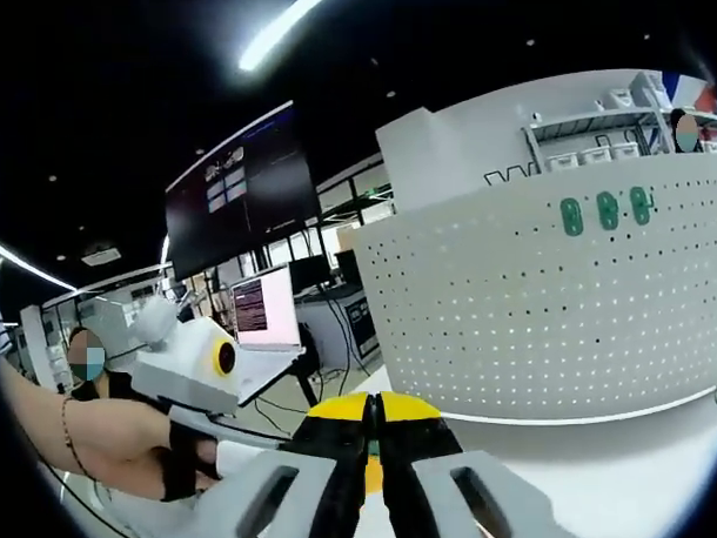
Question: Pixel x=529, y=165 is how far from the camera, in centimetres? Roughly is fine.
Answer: 199 cm

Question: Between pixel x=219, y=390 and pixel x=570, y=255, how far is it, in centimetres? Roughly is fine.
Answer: 37 cm

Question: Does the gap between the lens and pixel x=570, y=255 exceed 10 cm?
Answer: yes

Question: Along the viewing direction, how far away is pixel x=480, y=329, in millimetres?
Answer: 317 mm

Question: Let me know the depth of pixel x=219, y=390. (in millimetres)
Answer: 131 mm

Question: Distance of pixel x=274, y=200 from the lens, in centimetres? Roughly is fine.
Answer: 57 cm

